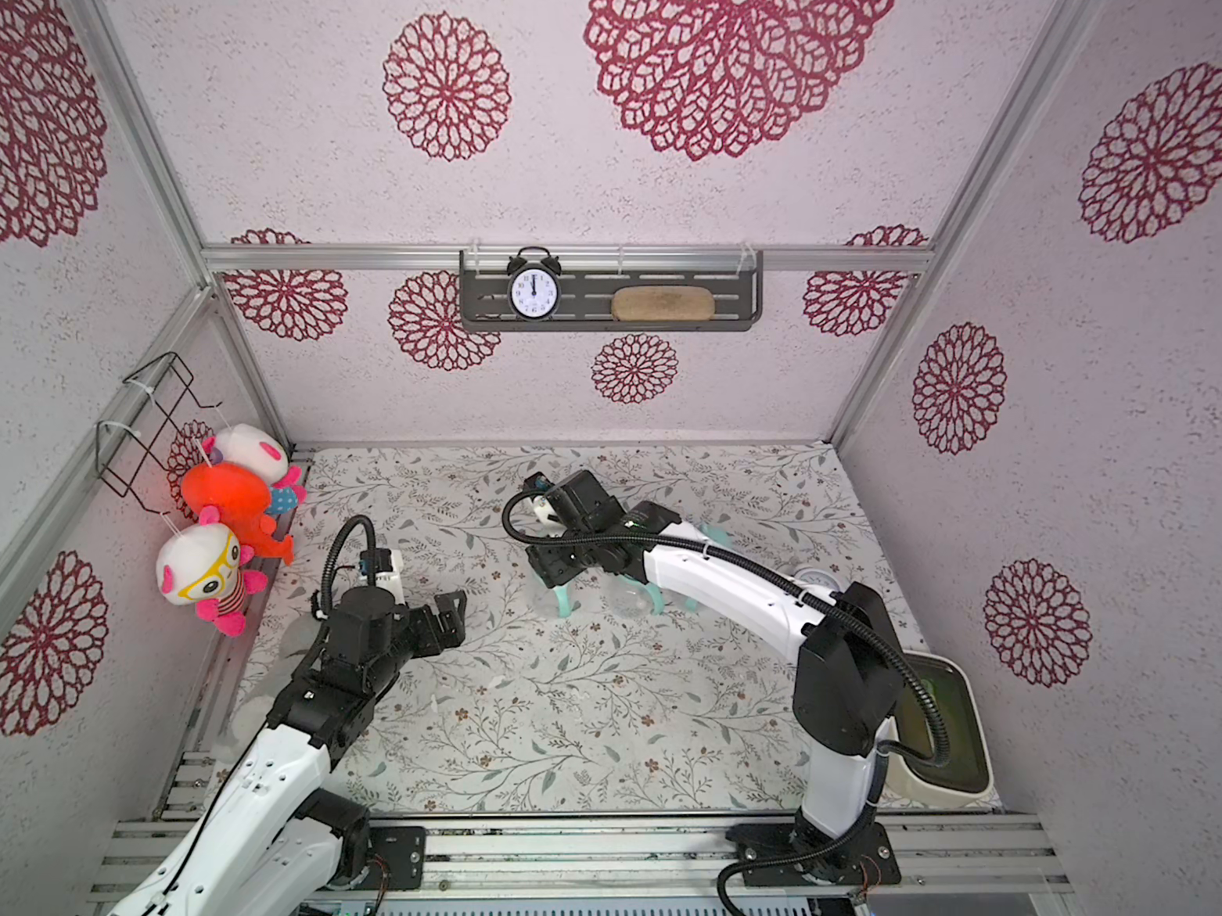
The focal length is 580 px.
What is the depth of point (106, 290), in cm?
76.4
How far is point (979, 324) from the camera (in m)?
0.889
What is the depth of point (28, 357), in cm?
64.2
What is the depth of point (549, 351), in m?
1.113
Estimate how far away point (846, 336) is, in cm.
108.9
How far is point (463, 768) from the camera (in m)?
0.832
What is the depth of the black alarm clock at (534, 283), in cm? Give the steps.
Opposite edges: (534, 245), (534, 321)
Actual size ≈ 12.6 cm
Size in the image = 321 − 245 = 76 px
Depth = focal length × actual size ÷ size in the image = 580 × 12.6 ÷ 76 = 96.2 cm
